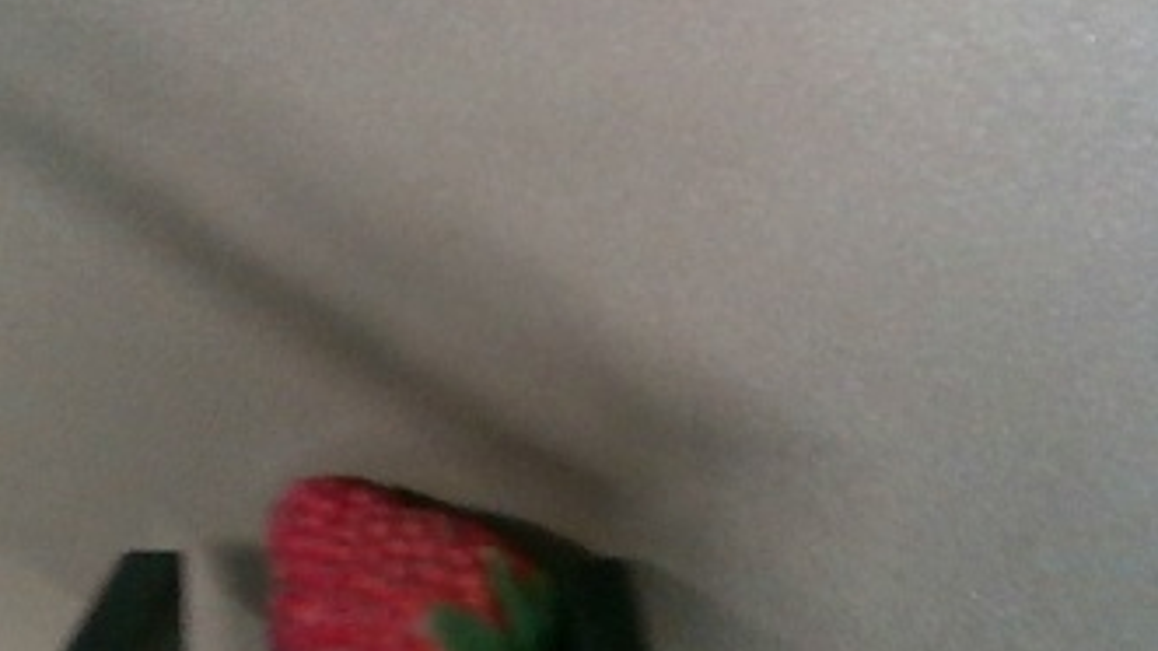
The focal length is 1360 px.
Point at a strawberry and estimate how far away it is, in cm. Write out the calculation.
Location: (418, 624)
Opposite edges: (271, 647), (558, 647)
Size in pixels = 558 - 271 = 287 px
Real size: about 3.0 cm
Distance from the camera = focal length * real size / size in pixels = 1360 * 3.0 / 287 = 14.2 cm
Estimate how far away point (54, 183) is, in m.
0.156
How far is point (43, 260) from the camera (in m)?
0.158
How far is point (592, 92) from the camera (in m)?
0.141
